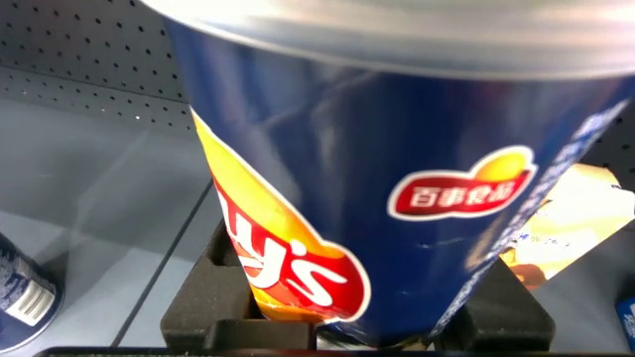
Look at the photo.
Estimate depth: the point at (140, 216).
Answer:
roughly 37.1 cm
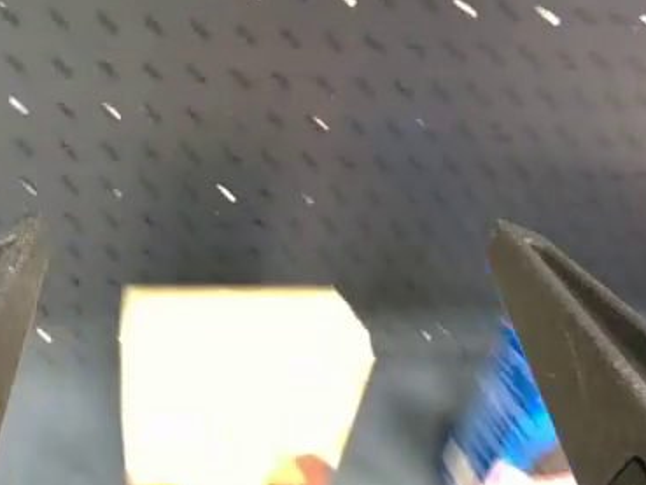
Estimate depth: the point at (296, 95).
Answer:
roughly 36.4 cm
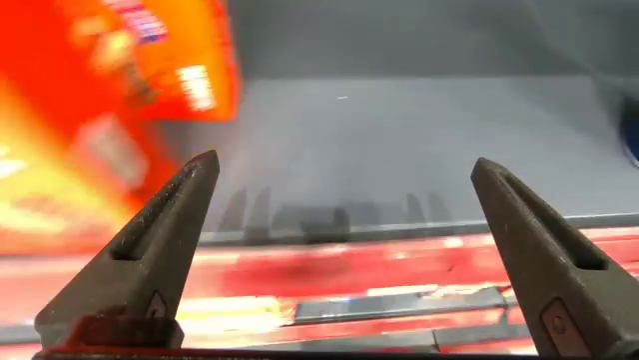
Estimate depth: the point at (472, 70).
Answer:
roughly 27.4 cm
